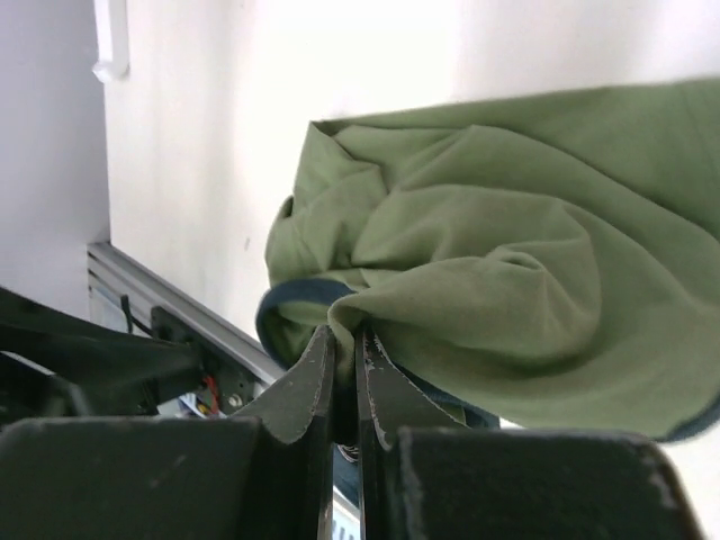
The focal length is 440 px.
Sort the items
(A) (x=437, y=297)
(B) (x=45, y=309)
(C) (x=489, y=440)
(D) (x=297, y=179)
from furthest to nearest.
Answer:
(D) (x=297, y=179)
(B) (x=45, y=309)
(A) (x=437, y=297)
(C) (x=489, y=440)

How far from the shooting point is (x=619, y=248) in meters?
0.201

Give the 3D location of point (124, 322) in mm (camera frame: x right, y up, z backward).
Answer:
(-336, -69, -624)

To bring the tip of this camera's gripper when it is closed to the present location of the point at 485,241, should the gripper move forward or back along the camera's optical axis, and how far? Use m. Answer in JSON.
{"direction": "forward", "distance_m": 0.064}

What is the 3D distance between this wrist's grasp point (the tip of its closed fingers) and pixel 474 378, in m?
0.051

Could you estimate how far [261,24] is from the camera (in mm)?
357

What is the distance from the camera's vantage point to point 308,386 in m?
0.092

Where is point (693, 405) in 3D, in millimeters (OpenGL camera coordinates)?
(139, -55, -181)

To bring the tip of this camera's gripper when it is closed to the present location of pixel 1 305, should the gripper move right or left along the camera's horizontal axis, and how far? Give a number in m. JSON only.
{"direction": "left", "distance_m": 0.171}

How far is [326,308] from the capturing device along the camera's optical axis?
0.891 ft

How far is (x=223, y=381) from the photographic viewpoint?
48.5 cm

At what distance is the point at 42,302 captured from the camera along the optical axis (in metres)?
0.651

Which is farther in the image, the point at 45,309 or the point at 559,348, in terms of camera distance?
the point at 45,309

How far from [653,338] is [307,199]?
215 mm

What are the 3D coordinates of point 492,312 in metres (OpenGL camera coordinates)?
(0.047, -0.014, -0.158)

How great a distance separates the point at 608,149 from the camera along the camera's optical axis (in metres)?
0.215

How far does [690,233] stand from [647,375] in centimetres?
6.7

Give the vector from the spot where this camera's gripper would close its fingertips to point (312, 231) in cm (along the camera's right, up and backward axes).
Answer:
(-2.7, 4.7, -13.4)

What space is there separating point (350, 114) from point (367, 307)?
0.225 meters

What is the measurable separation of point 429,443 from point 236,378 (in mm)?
461

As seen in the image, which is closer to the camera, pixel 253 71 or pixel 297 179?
pixel 297 179

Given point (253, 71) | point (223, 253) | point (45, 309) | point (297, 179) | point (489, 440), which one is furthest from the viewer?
point (223, 253)

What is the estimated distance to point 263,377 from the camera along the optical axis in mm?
440

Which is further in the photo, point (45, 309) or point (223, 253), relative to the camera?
point (223, 253)

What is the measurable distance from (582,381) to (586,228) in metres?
0.073

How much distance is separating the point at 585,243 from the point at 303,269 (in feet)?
0.562

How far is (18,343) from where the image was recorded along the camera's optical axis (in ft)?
0.708
